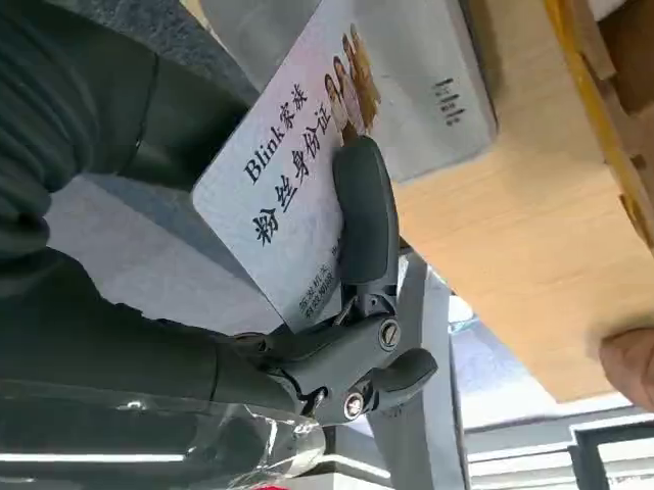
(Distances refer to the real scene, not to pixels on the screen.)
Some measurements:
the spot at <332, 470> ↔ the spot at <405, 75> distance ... 3.185m
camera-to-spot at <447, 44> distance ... 0.164m
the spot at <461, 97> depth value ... 0.182m
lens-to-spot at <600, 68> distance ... 0.113m
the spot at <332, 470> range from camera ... 2.941m
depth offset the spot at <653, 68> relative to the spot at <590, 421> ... -2.909m
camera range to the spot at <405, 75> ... 0.174m
